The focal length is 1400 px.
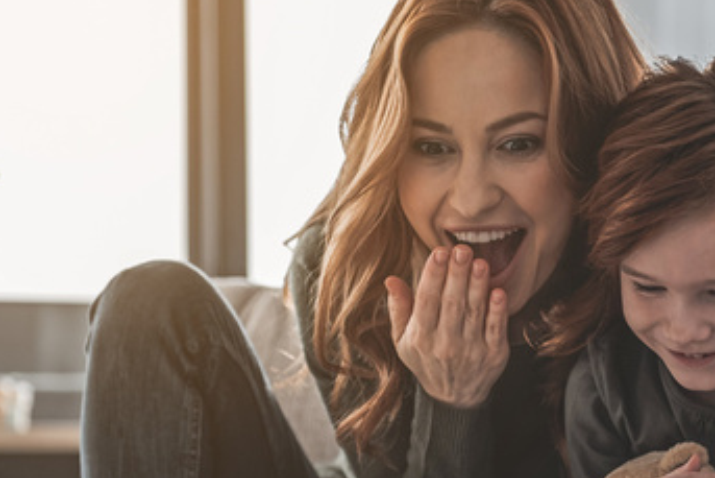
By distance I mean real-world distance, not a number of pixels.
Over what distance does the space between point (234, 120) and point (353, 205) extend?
2449 mm

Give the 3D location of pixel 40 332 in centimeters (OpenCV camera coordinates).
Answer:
(-74, 22, 332)

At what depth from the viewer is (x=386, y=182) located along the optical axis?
1097mm

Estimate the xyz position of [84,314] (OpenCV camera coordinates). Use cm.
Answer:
(-64, 18, 332)

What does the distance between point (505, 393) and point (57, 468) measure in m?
2.33

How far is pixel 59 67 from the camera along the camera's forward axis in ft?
11.2

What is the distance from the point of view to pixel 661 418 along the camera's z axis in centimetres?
102

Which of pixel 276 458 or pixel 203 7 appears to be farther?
pixel 203 7

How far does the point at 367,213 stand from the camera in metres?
1.11

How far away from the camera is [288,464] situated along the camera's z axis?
1195 mm

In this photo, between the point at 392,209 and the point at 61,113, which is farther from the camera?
the point at 61,113

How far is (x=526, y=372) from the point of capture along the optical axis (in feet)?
3.64

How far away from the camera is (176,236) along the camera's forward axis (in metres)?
3.50

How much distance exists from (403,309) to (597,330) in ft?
0.50

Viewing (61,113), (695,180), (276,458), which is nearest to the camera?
(695,180)

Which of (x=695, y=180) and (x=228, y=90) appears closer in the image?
(x=695, y=180)

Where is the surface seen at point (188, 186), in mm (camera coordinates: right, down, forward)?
(-416, -128, 3513)

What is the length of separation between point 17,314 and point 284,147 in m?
0.77

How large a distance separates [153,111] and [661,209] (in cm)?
264

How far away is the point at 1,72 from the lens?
3376 mm

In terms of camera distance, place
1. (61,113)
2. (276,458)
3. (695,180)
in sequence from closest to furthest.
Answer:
1. (695,180)
2. (276,458)
3. (61,113)

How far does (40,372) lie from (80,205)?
405 mm

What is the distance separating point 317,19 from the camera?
3531 mm
